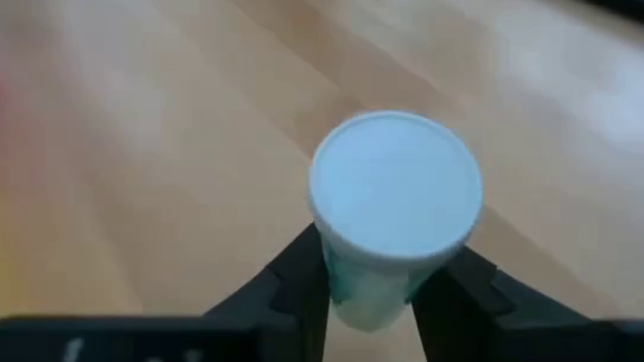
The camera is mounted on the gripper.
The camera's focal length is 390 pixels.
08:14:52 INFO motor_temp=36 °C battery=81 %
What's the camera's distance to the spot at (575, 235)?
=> 0.163 m
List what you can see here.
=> White-topped container, black gripper fingers, wooden surface
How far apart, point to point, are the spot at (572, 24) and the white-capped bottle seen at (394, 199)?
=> 0.318 m
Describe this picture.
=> A black gripper has a small container with a round white top between its fingers, above a blurry light wood surface.
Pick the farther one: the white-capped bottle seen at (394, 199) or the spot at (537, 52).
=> The spot at (537, 52)
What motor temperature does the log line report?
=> The log line reports a motor temperature of 36 °C.
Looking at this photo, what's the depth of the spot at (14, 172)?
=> 0.179 m
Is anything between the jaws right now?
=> Yes, there is.
